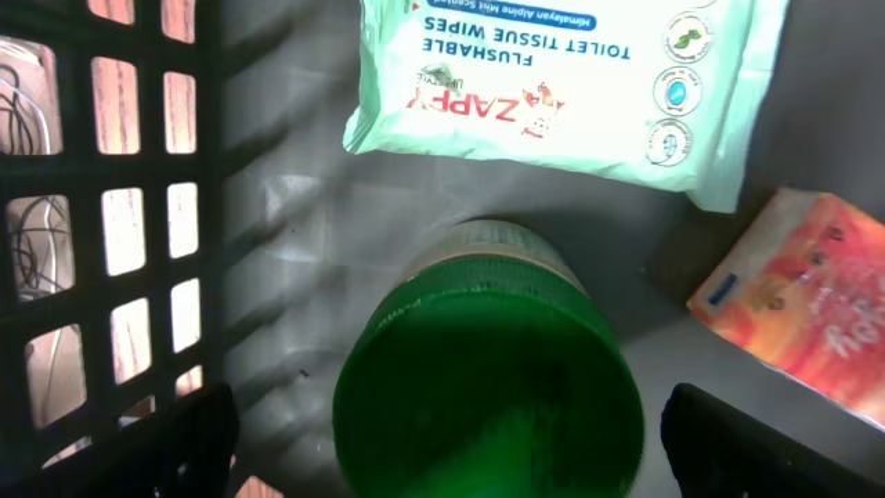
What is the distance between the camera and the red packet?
Around 136 millimeters.
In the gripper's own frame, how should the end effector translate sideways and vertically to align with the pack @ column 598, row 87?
Move 46 millimeters right and 57 millimeters up.
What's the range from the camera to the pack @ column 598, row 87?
Approximately 133 millimeters.
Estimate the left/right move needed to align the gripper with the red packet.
106 millimeters right, more or less.
